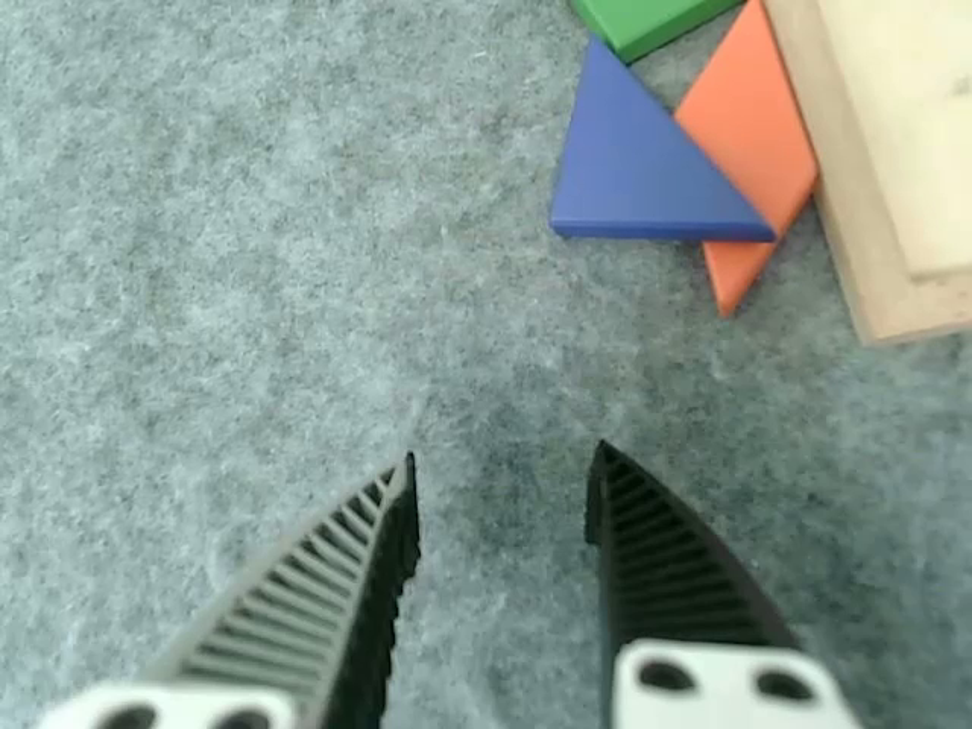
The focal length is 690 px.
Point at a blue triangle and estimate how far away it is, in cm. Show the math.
Pixel: (635, 181)
Endpoints: (574, 236), (686, 135)
Size in the image = sqrt((686 - 574)**2 + (236 - 135)**2) = 151 px
Actual size ~ 3.2 cm
Depth = focal length * actual size / size in the image = 690 * 3.2 / 151 = 14.6 cm
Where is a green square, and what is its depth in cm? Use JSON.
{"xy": [632, 26], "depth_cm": 16.2}
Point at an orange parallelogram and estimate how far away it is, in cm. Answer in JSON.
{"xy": [740, 113], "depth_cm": 15.4}
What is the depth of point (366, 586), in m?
0.10
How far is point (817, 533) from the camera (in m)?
0.14
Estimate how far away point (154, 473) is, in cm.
16.4
